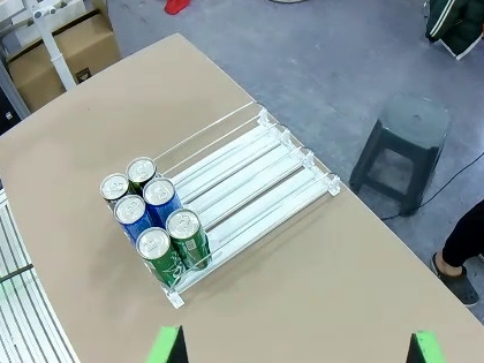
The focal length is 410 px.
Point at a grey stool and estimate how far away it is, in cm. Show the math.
Location: (411, 126)
Endpoints: (370, 136), (435, 166)
Size in the image = sqrt((435 - 370)^2 + (166 - 136)^2) = 72 px
Physical size: about 27.9 cm
Depth = focal length * physical size / size in the image = 410 * 27.9 / 72 = 158.9 cm
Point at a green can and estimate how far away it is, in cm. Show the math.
Location: (189, 236)
Endpoints: (175, 246), (204, 232)
Size in the image = sqrt((204 - 175)^2 + (246 - 232)^2) = 32 px
Physical size: about 4.9 cm
Depth = focal length * physical size / size in the image = 410 * 4.9 / 32 = 62.8 cm
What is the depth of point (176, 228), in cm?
59.8
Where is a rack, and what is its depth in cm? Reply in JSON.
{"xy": [258, 178], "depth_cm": 80.5}
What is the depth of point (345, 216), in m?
0.774
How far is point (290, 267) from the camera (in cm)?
72.3
